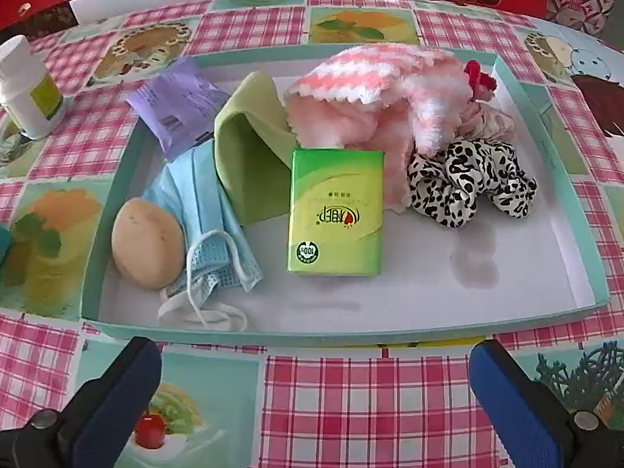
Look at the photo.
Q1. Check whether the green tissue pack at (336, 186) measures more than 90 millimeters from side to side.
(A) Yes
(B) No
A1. (B) No

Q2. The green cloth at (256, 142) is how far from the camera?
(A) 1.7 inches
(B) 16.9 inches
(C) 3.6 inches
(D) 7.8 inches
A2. (D) 7.8 inches

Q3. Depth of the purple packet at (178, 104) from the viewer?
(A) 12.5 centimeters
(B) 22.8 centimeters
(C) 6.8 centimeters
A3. (B) 22.8 centimeters

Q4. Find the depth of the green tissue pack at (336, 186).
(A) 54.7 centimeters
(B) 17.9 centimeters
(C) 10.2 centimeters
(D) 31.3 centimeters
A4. (B) 17.9 centimeters

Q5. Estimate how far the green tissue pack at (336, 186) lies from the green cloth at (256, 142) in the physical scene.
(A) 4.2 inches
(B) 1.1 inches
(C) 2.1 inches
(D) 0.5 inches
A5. (C) 2.1 inches

